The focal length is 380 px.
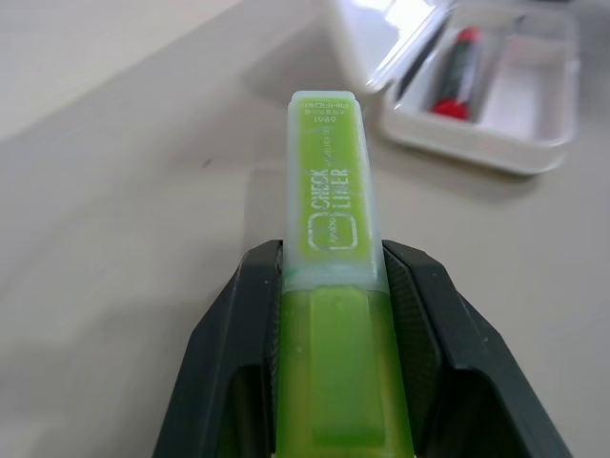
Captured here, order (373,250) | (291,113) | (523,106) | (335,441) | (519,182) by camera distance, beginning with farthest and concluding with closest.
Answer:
(523,106) > (519,182) > (291,113) > (373,250) > (335,441)

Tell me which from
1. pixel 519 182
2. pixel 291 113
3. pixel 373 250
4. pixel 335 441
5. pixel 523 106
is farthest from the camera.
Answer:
pixel 523 106

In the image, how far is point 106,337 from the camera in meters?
0.116

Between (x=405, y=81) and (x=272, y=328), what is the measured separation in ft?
0.606

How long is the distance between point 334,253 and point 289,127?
5.0cm

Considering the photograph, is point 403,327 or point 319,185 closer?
point 403,327

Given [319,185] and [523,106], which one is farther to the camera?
[523,106]

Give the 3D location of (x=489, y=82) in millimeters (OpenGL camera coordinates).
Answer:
(113, 90, -229)

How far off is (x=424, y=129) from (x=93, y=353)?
15.9cm

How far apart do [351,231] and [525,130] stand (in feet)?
0.509

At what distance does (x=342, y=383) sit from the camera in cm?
6.8

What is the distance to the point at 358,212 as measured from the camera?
0.093 metres

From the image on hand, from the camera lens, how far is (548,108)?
0.212m

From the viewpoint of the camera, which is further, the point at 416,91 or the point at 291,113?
the point at 416,91

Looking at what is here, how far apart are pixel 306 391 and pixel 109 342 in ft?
0.250

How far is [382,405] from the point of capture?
67mm

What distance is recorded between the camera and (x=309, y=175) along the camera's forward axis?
10.1 cm

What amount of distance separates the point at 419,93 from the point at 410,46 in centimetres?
3.2

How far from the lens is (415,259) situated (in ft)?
0.270

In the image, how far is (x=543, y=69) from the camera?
24.4cm

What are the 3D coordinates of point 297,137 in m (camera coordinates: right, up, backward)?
(-0.002, 0.027, -0.110)

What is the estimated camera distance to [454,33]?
269mm

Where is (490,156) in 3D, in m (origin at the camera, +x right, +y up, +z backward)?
(0.083, 0.033, -0.168)
